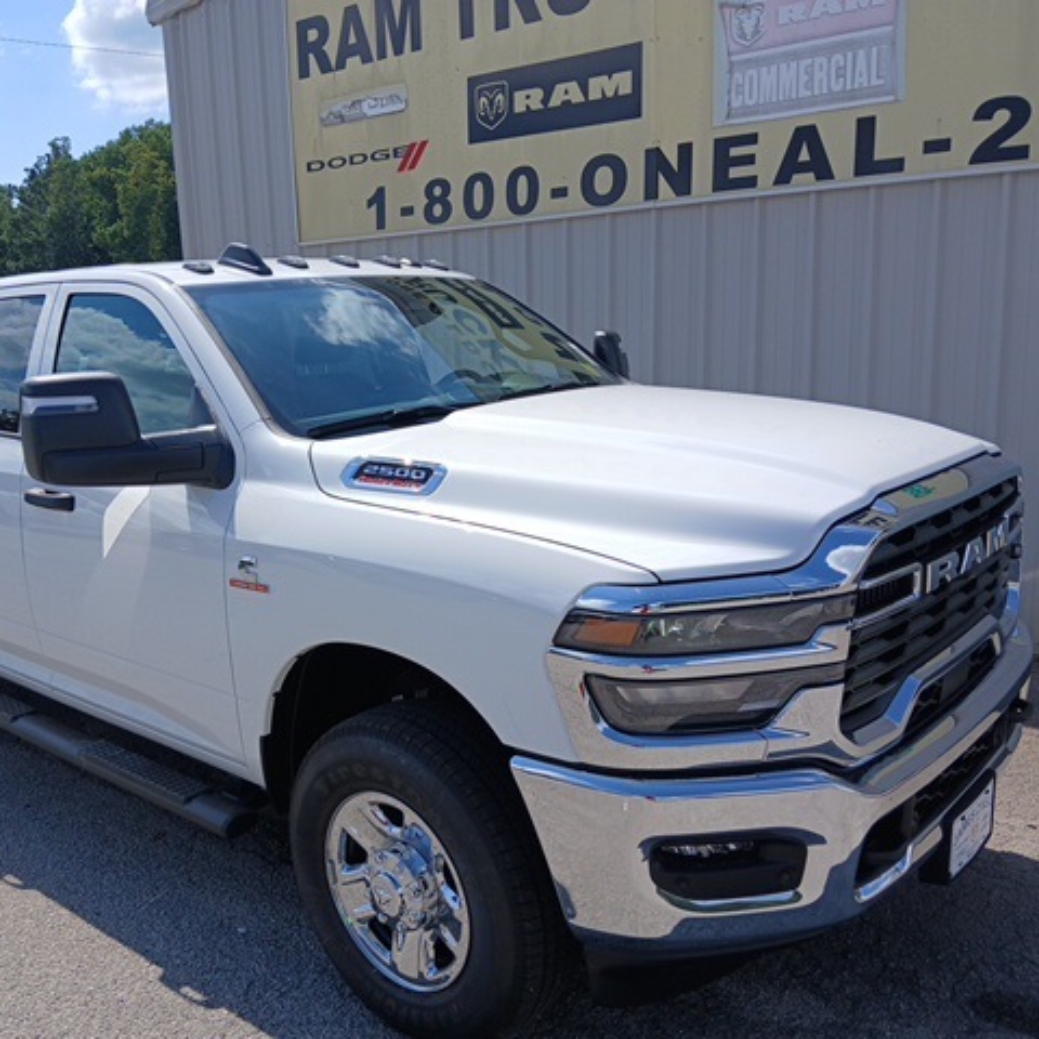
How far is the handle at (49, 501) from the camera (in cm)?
336.8
